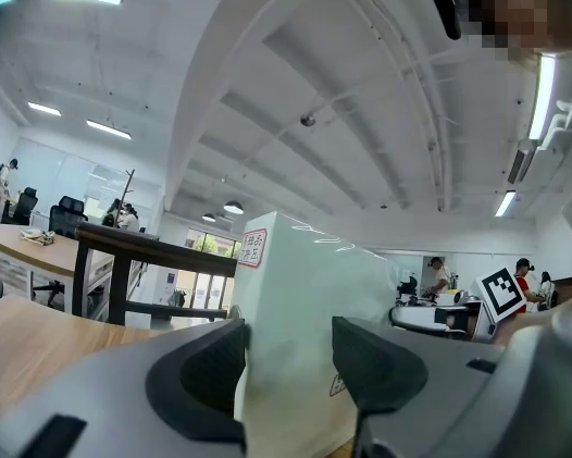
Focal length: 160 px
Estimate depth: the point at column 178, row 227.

The scene depth at the point at column 178, row 227 is 683 cm.

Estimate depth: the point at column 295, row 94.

The scene depth at the point at column 295, row 94 is 245 cm.

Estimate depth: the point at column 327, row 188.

The scene depth at the point at column 327, row 188 is 546 cm.

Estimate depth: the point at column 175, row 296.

The scene depth at the point at column 175, row 296 is 644 cm.

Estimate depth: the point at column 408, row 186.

The scene depth at the point at column 408, row 186 is 394 cm.

